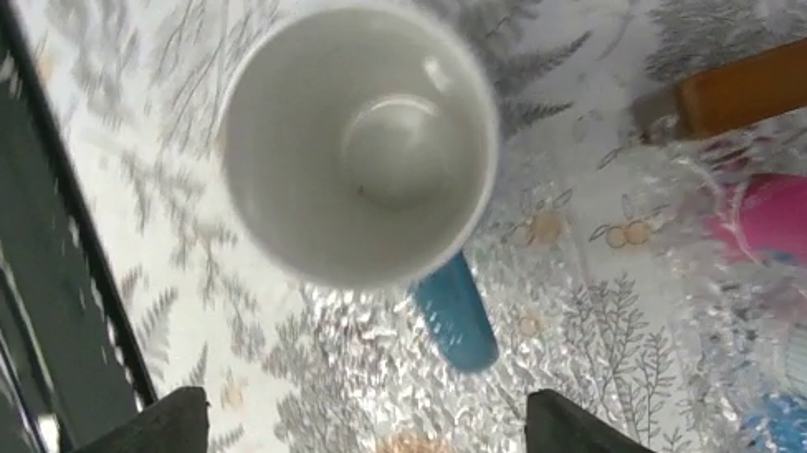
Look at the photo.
Tell me whether the jaws would still fall short of the upright white-and-blue ceramic mug at (359, 141) once pushed 0.1 meters along their axis.
[a] No [b] Yes

b

lateral delta fingertips to the upright white-and-blue ceramic mug at (359, 141)

left 0.003 meters

